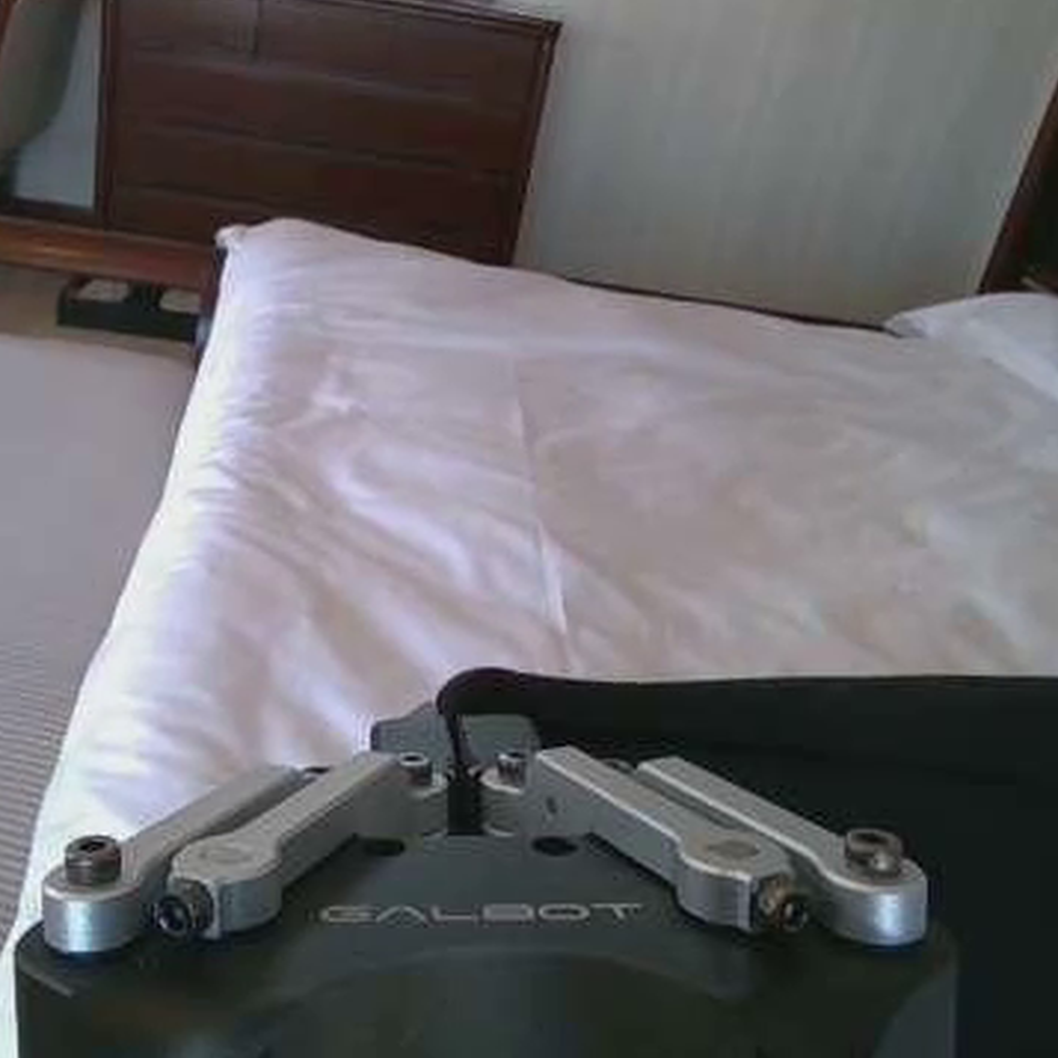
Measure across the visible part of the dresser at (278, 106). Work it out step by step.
Real span: about 113.1 cm
Edges: (104, 87), (534, 135)
Span in the image = sqrt((534 - 104)^2 + (135 - 87)^2) = 433 px
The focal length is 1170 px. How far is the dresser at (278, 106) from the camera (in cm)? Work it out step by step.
Depth = focal length * real span / span in the image = 1170 * 113.1 / 433 = 305.6 cm
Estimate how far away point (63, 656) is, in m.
1.04
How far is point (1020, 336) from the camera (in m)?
1.72
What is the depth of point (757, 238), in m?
3.67
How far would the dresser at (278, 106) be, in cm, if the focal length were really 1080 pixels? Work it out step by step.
Depth = focal length * real span / span in the image = 1080 * 113.1 / 433 = 282.1 cm
